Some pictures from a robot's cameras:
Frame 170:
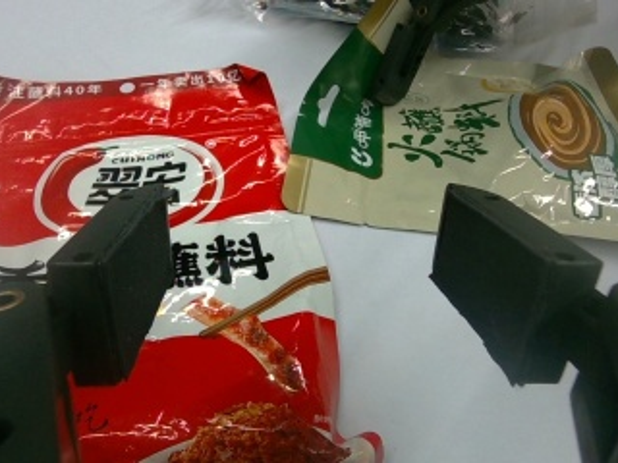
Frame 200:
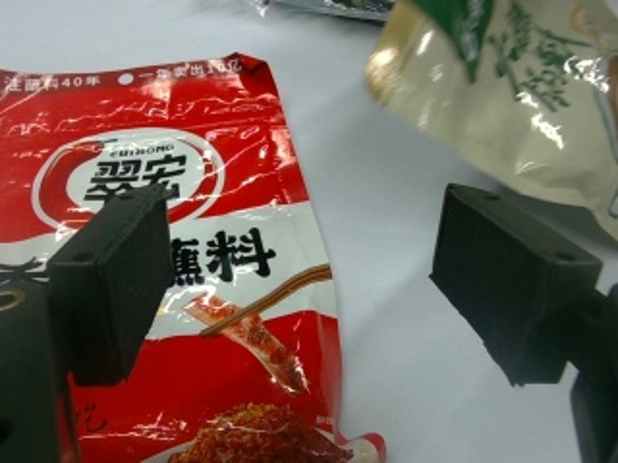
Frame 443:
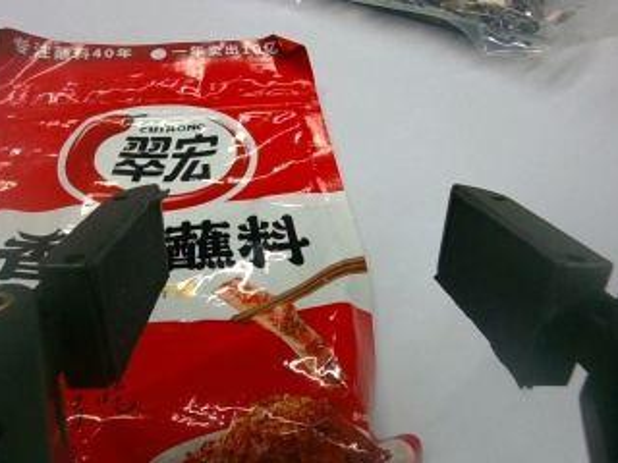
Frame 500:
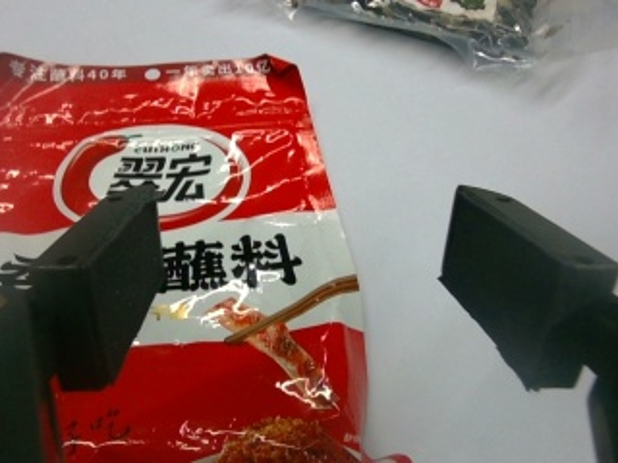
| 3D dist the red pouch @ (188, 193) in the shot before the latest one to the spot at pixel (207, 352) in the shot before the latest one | 7 centimetres |
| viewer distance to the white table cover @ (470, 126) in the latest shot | 24 centimetres |
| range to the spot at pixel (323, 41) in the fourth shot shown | 27 centimetres |
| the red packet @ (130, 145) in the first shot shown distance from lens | 20 centimetres |
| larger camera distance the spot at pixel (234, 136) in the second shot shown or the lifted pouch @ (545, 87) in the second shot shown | the spot at pixel (234, 136) in the second shot shown |
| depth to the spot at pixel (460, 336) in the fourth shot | 16 centimetres |
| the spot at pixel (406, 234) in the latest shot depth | 19 centimetres |
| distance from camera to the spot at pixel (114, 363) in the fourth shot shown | 8 centimetres |
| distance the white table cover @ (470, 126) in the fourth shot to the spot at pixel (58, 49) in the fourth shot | 25 centimetres |
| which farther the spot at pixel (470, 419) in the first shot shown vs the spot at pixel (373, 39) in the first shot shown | the spot at pixel (373, 39) in the first shot shown |
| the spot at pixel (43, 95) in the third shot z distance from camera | 19 centimetres |
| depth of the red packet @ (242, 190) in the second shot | 19 centimetres |
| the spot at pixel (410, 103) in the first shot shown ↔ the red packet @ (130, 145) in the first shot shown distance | 15 centimetres |
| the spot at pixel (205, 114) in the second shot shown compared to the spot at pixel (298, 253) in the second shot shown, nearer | the spot at pixel (298, 253) in the second shot shown |
